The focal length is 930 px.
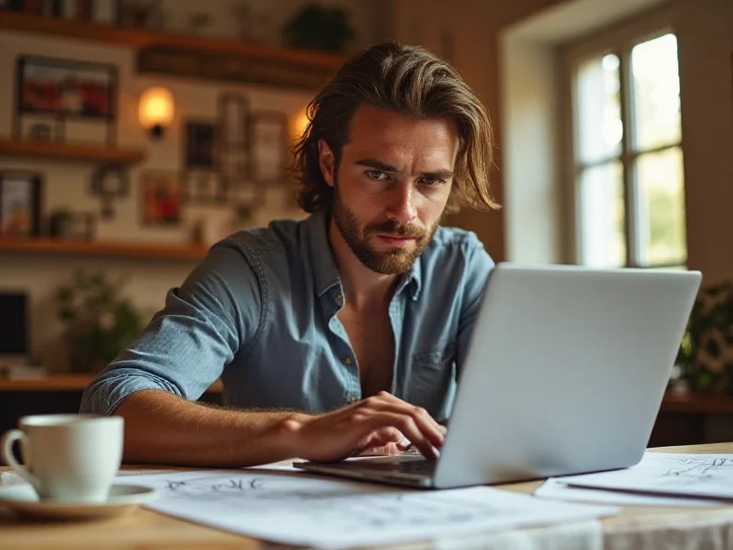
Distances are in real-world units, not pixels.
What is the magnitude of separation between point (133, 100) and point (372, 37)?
143 cm

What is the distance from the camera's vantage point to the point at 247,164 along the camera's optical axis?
16.4 ft

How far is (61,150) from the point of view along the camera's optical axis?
445cm

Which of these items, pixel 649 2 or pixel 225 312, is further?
pixel 649 2

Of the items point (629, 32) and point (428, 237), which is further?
point (629, 32)

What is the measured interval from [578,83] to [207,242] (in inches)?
79.2

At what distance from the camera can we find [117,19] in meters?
4.67

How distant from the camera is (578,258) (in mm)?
4076

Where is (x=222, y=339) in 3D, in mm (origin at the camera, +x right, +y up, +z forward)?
(-234, -105, 1519)

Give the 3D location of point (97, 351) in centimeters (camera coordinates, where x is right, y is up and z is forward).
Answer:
(-124, -35, 431)

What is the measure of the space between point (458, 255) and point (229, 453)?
0.87m

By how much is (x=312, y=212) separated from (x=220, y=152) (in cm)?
306

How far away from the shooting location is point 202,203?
192 inches

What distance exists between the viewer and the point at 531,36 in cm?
411

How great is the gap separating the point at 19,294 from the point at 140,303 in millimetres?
619

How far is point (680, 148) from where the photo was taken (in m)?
3.33

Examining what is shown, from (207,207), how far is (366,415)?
3.96 m

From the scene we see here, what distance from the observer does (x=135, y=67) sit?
474 centimetres

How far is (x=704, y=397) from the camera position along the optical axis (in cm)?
271

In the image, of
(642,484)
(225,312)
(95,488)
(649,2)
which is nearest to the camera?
(95,488)

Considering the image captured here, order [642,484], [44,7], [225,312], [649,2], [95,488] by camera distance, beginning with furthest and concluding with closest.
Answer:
1. [44,7]
2. [649,2]
3. [225,312]
4. [642,484]
5. [95,488]

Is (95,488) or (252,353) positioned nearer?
(95,488)

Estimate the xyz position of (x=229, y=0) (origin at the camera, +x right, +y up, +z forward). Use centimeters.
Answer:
(-73, 147, 499)
